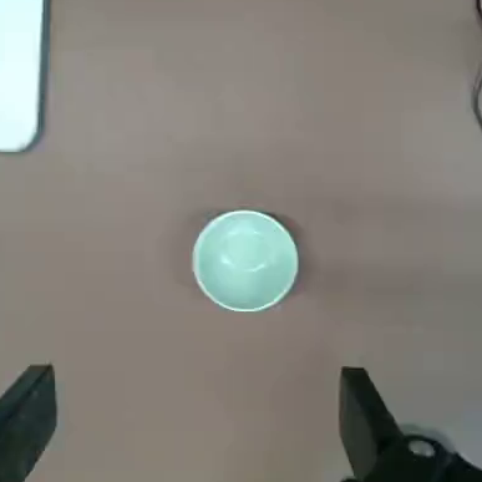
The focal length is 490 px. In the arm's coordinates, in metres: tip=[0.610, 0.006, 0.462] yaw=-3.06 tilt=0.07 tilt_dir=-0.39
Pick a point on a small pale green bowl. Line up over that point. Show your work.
Small pale green bowl: at (244, 252)
Spot straight below the gripper: (247, 225)
Offset right in the image ≈ -0.005 m
Offset up in the image ≈ -0.035 m
Image right, in the arm's axes = (cos(yaw), sin(yaw)) = (cos(-3.06), sin(-3.06)) = (-0.997, -0.082)
Image up, in the arm's axes = (-sin(yaw), cos(yaw)) = (0.082, -0.997)
Move = offset right × image right + offset up × image up = -0.005 × (-0.997, -0.082) + (-0.035) × (0.082, -0.997) = (0.002, 0.035) m
New position = tip + move = (0.610, 0.006) + (0.002, 0.035) = (0.612, 0.041) m
Distance to move = √(0.002² + 0.035²) = 0.035 m
Lined up already (within 0.02 m)? 0.035 ≥ 0.02, so no
